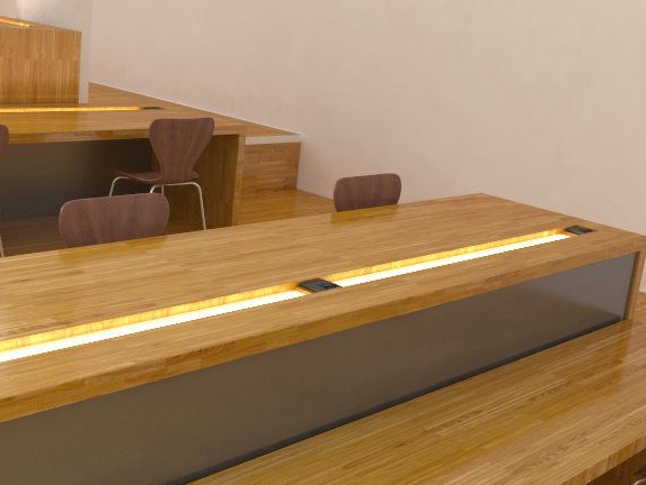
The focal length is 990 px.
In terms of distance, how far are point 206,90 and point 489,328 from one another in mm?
4804

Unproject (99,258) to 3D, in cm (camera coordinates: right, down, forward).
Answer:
(-59, 4, 265)

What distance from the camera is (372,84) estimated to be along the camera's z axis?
6315 mm

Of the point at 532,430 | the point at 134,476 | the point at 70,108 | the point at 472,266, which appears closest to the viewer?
the point at 134,476

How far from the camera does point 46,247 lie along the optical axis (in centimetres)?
483

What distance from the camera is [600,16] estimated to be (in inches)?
205

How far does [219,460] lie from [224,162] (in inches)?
130

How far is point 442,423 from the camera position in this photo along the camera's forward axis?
2.61 meters

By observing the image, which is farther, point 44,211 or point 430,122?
point 430,122

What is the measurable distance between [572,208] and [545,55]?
2.80ft

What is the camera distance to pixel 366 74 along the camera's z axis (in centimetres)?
634

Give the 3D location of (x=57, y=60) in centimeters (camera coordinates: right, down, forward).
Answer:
(-140, -96, 529)

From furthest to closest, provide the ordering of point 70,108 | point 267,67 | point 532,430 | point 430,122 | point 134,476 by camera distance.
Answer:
point 267,67 → point 430,122 → point 70,108 → point 532,430 → point 134,476

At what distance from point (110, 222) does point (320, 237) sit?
64 cm

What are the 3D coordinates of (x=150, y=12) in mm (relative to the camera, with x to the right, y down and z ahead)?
(-1331, -1774, 7735)

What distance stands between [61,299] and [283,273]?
2.09 ft

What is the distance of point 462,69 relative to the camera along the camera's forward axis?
19.2 feet

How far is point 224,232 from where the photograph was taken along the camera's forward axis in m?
3.06

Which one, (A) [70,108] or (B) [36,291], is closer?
(B) [36,291]

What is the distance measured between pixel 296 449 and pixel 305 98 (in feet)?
15.0

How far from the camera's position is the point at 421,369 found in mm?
2776

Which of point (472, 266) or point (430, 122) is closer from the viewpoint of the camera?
point (472, 266)

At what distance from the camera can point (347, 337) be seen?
2486 millimetres
